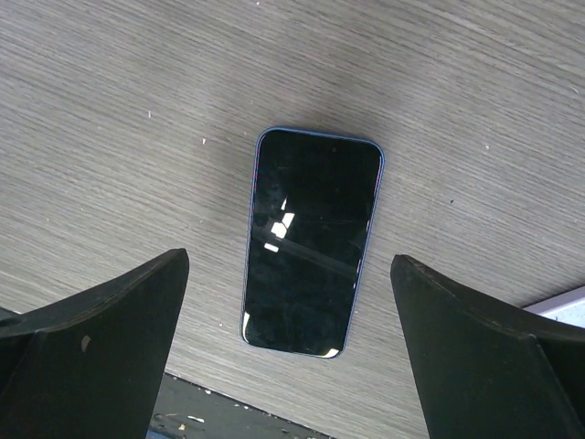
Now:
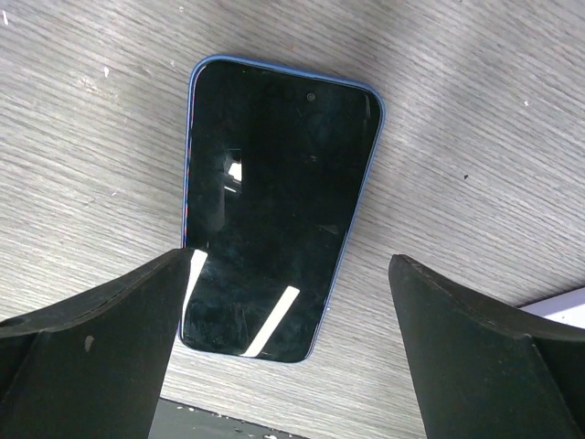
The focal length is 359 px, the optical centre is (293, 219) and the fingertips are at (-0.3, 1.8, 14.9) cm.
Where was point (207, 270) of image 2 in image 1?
[262, 275]
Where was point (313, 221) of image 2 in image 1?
[340, 236]
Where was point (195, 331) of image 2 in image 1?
[252, 328]
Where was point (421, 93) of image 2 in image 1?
[410, 144]
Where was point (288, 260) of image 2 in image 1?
[322, 267]
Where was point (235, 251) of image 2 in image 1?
[284, 260]
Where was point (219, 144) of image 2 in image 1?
[274, 183]
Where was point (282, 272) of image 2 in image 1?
[318, 277]
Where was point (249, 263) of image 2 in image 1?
[294, 270]
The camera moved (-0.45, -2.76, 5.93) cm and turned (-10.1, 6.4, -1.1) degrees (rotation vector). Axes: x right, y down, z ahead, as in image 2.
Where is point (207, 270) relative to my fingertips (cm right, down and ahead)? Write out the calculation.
Same point in image 1: (262, 275)
Lens distortion: small
Corrected for the turn = (262, 275) rotated by (10.1, -6.4, 1.1) degrees = (221, 211)
Parallax in y = 211 − 270 = -59 px
Pixels from centre = 211 − 219 = -8 px
Depth = (focal length × move down − pixels from centre × move ahead) / parallax = (359 × (-2.76) − (-8) × 5.93) / (-59) = (-990.84 − (-47.44)) / (-59) = -943.4 / (-59) = 16.0 cm
Right of the camera = (x − centre x) × depth / focal length = (207 − 293) × 16.0 / 359 = -3.8 cm
Down from the camera = (y − centre y) × depth / focal length = (270 − 219) × 16.0 / 359 = 2.3 cm
Offset = (right, down, depth) − fingertips = (-3.8, 2.3, 16.0) − (-0.3, 1.8, 14.9) = (-3.5, 0.5, 1.1) cm
Would the fingertips close on that exact spot? maybe
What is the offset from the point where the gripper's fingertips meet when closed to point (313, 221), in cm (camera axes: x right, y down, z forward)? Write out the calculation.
Same point in image 1: (340, 236)
Lens distortion: small
Corrected for the turn = (340, 236) rotated by (10.1, -6.4, 1.1) degrees = (300, 173)
Parallax in y = 173 − 221 = -48 px
Pixels from centre = 173 − 219 = -46 px
Depth = (focal length × move down − pixels from centre × move ahead) / parallax = (359 × (-2.76) − (-46) × 5.93) / (-48) = (-990.84 − (-272.78)) / (-48) = -718.06 / (-48) = 15.0 cm
Right of the camera = (x − centre x) × depth / focal length = (313 − 293) × 15.0 / 359 = 0.8 cm
Down from the camera = (y − centre y) × depth / focal length = (221 − 219) × 15.0 / 359 = 0.1 cm
Offset = (right, down, depth) − fingertips = (0.8, 0.1, 15.0) − (-0.3, 1.8, 14.9) = (1.1, -1.7, 0.1) cm
Would the fingertips close on that exact spot? maybe
